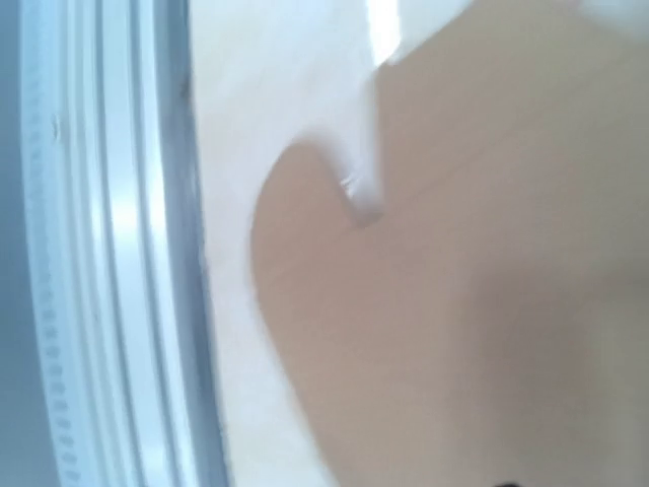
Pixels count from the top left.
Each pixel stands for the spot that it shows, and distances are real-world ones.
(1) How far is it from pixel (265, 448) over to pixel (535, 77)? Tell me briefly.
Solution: It comes to 17.4cm.
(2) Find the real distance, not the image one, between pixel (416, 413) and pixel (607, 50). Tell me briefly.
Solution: Looks like 13.1cm.
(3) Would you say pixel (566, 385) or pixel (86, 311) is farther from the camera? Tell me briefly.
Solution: The more distant is pixel (86, 311).
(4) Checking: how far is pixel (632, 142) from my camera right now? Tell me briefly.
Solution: The depth is 13.1cm.
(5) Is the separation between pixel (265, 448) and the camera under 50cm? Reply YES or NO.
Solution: YES
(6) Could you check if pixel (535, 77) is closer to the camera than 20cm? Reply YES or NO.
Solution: YES
